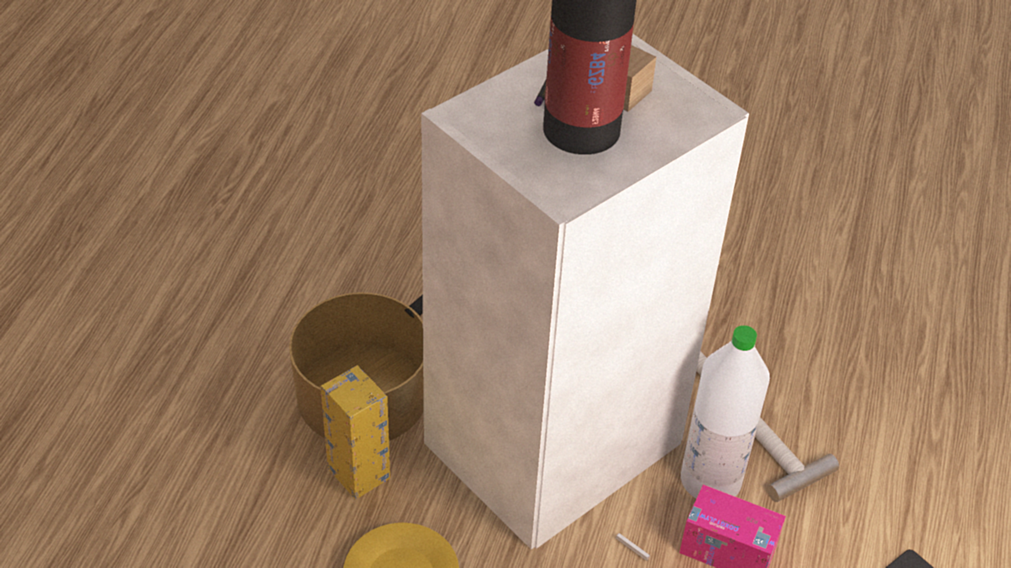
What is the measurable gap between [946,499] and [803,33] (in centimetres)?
109.2

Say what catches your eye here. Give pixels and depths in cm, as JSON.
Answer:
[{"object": "box", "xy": [356, 431], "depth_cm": 192.0}]

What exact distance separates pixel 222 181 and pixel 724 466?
101.0 centimetres

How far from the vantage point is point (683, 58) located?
2741mm

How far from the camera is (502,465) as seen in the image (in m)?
1.923

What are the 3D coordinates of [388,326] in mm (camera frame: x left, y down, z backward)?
(175, 65, -2178)

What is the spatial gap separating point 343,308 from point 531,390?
0.490 meters

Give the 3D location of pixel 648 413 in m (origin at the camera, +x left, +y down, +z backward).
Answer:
(-0.194, 0.176, -1.968)

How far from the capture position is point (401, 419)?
2.077m

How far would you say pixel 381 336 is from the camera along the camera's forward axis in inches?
86.56

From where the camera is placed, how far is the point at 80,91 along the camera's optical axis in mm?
2611

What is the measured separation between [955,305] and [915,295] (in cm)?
6.4

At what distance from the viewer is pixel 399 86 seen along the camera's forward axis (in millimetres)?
2654

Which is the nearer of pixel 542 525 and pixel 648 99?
pixel 648 99

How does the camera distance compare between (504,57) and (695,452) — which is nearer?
(695,452)

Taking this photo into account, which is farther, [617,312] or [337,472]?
[337,472]

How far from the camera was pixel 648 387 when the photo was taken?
6.297 ft

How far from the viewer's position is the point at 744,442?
1948mm
